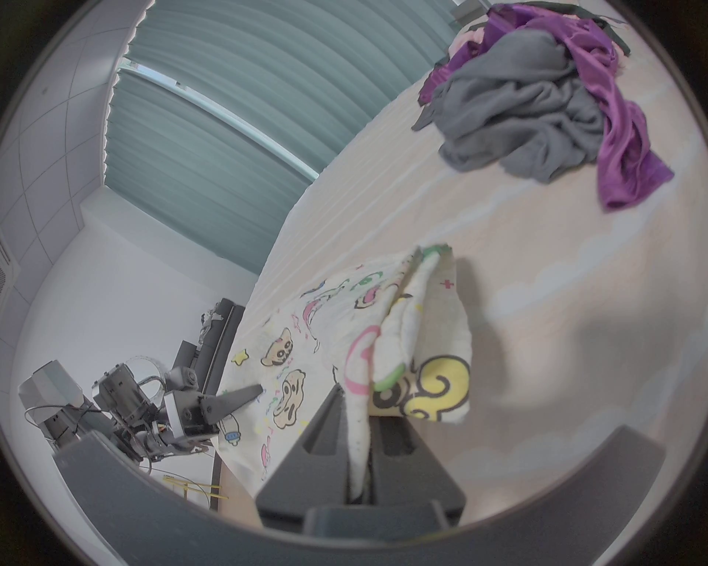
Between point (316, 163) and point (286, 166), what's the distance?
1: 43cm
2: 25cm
2
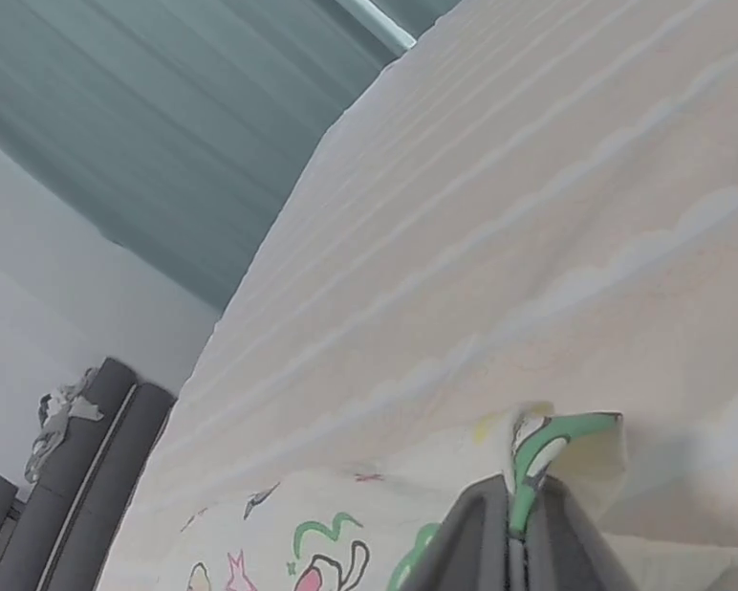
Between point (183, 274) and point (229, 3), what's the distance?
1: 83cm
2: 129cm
2
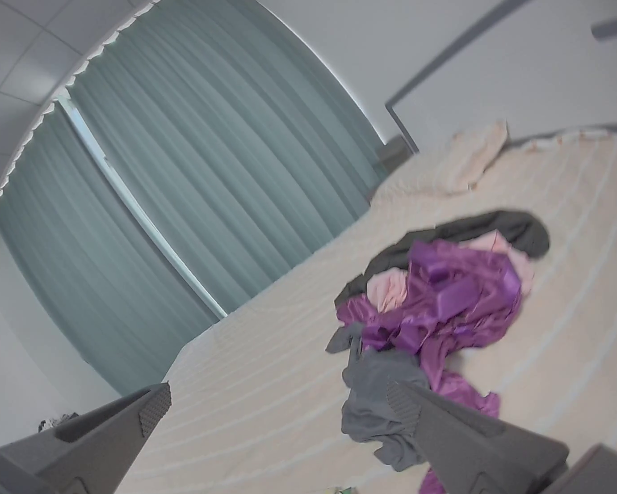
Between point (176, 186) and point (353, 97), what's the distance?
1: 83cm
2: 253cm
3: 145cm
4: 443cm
3
